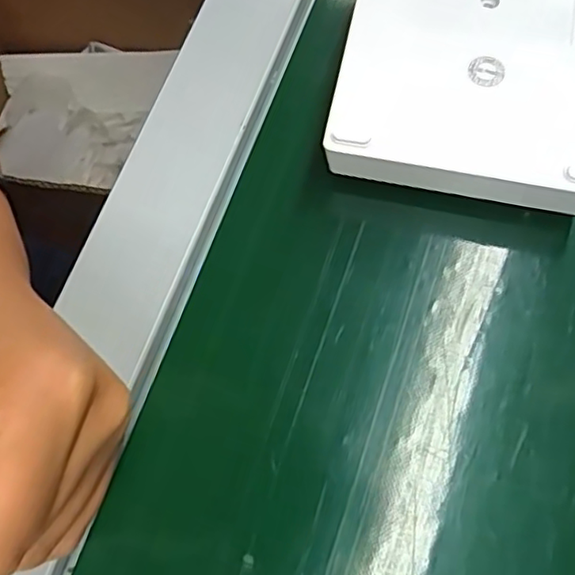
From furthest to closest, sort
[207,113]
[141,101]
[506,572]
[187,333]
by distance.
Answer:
[141,101] > [207,113] > [187,333] > [506,572]

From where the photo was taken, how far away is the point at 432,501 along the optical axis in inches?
8.19

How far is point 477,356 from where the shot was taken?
0.22 metres

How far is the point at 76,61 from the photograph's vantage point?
39.55 inches

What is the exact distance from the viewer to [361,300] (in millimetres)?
230

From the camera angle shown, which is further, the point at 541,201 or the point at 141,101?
the point at 141,101

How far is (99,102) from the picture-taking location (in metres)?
1.01

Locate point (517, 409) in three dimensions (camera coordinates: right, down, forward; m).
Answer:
(0.077, 0.040, 0.214)

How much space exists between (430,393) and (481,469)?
1.13 inches

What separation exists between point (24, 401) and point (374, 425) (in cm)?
11.5

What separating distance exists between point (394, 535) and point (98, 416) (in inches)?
4.08

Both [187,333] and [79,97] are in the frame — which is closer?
[187,333]

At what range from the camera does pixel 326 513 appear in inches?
8.26

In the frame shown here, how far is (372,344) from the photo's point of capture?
224 millimetres

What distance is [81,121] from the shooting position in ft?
3.38

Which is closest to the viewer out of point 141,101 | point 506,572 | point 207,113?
point 506,572

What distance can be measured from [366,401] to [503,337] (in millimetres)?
53

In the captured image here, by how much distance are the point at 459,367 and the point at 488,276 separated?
0.04 metres

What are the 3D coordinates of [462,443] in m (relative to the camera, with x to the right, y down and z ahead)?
(0.058, 0.052, 0.212)

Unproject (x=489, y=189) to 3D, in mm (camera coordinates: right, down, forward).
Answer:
(70, -34, 216)

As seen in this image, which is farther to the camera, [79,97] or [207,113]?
[79,97]

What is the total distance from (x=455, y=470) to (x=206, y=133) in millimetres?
440

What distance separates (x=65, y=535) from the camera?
0.18 m
